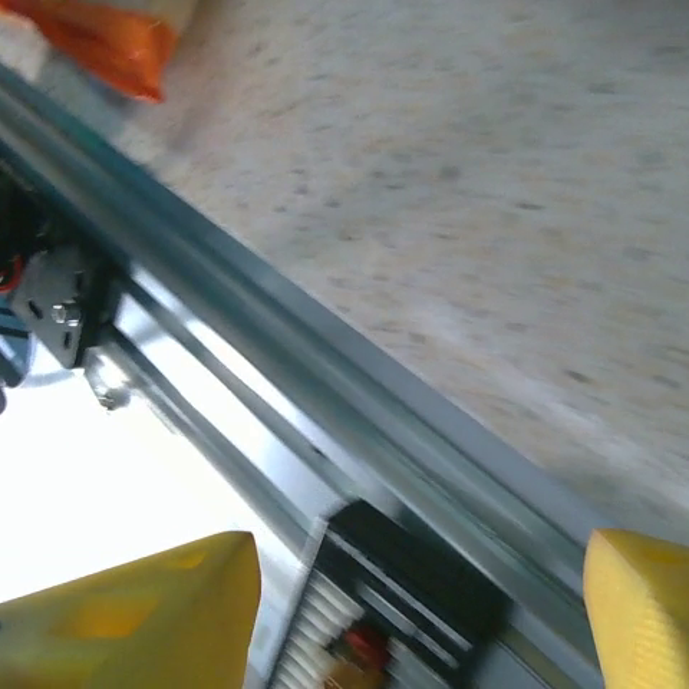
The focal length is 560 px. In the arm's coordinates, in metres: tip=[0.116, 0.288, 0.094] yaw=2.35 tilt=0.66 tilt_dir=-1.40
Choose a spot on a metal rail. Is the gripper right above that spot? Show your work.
Metal rail: at (325, 416)
Spot straight below the gripper: (574, 442)
Gap right in the picture ≈ -0.096 m
Gap up in the picture ≈ -0.003 m
Picture right, in the arm's axes = (cos(yaw), sin(yaw)) = (cos(2.35), sin(2.35)) = (-0.703, 0.711)
Picture up, in the arm's axes = (-sin(yaw), cos(yaw)) = (-0.711, -0.703)
Move = gap right × picture right + gap up × picture up = -0.096 × (-0.703, 0.711) + (-0.003) × (-0.711, -0.703) = (0.070, -0.066) m
Goal = tip + move = (0.116, 0.288) + (0.070, -0.066) = (0.186, 0.222) m
Distance to move = √(0.070² + (-0.066)²) = 0.096 m
Lined up (within 0.02 m)? 0.096 ≥ 0.02, so no
